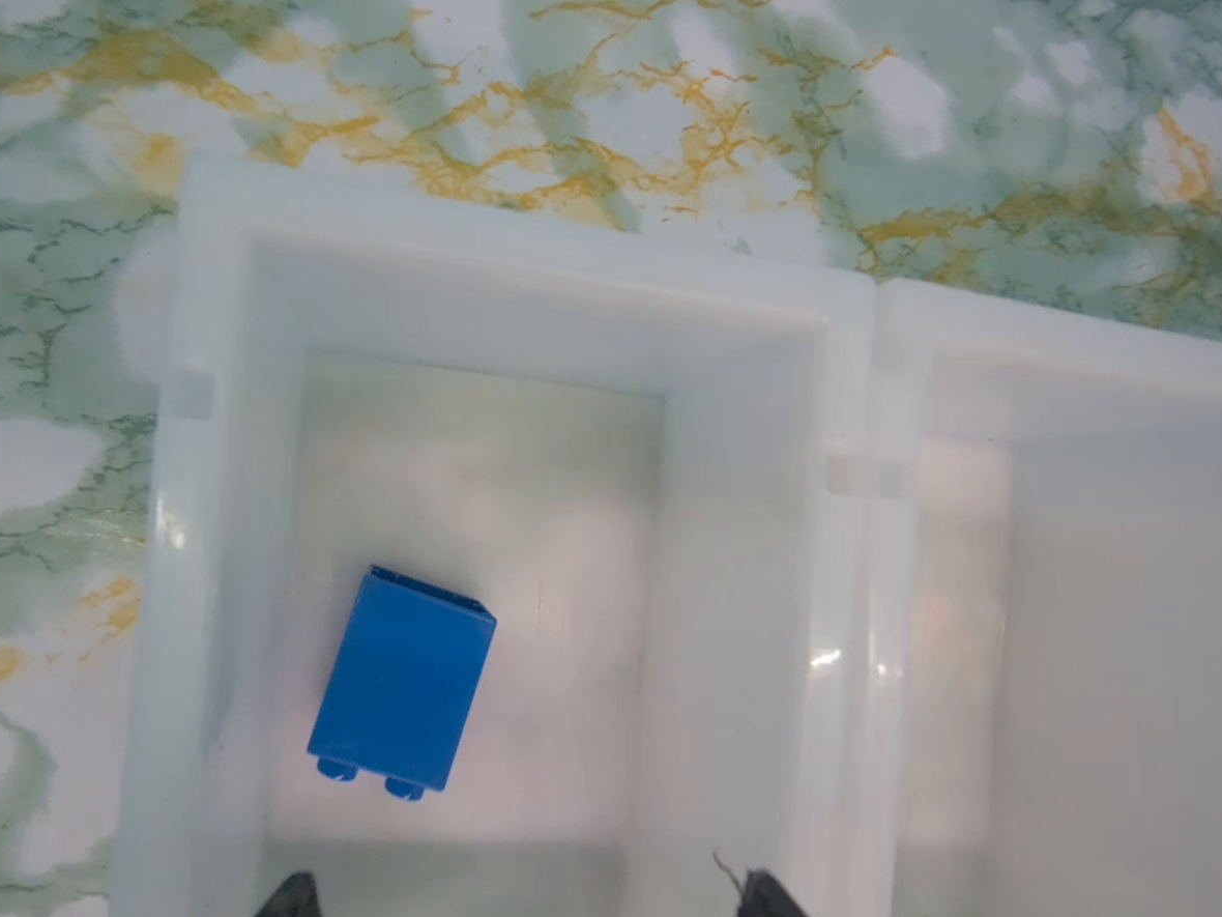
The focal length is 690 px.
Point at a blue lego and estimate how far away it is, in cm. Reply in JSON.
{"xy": [416, 635], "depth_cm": 15.6}
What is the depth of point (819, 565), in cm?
12.6
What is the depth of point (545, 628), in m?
0.193
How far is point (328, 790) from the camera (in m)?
0.182
